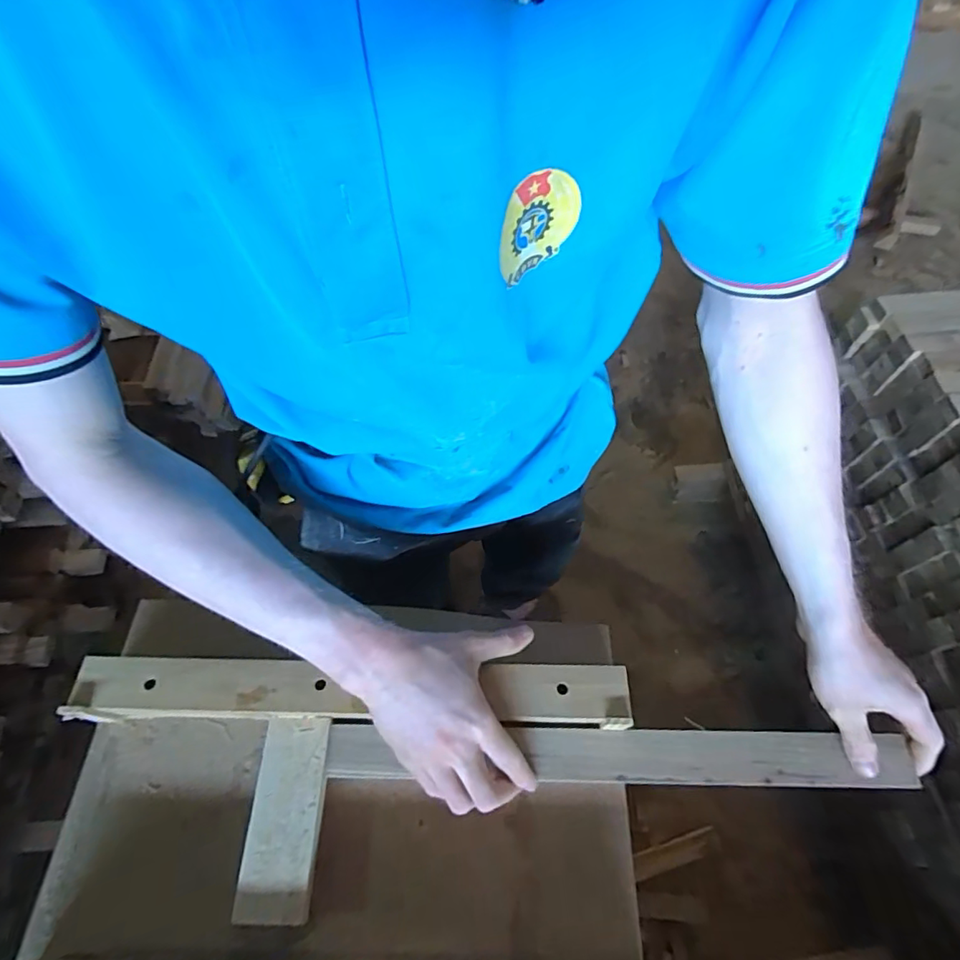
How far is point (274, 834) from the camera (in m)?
0.401
